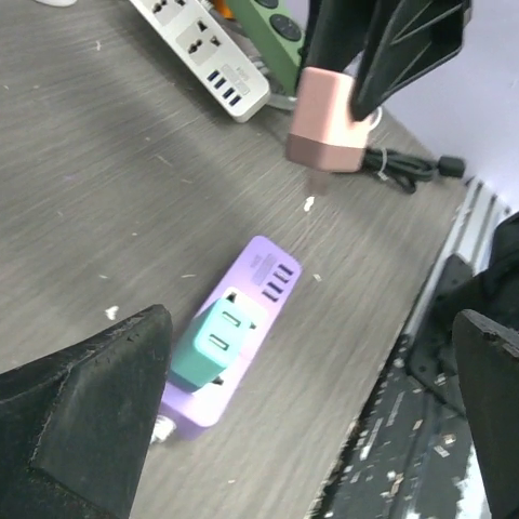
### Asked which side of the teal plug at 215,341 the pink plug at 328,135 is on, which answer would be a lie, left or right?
left

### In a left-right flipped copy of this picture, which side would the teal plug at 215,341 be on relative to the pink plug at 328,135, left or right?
right

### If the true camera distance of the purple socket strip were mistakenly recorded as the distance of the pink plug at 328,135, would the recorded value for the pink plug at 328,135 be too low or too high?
too high

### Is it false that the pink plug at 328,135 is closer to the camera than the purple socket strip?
no

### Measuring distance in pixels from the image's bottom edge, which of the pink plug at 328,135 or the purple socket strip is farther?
the pink plug

